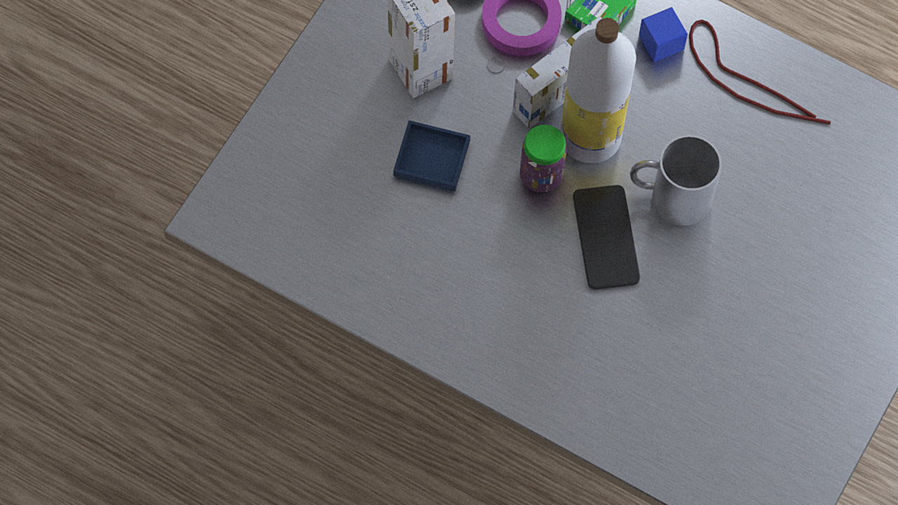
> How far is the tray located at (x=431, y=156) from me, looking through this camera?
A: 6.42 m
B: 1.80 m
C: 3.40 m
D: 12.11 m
C
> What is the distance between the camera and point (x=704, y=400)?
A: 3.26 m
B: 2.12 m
A
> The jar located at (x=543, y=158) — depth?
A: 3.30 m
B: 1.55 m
A
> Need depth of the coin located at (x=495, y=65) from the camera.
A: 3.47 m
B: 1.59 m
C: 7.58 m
A
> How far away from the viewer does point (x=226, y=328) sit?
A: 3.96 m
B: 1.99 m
A
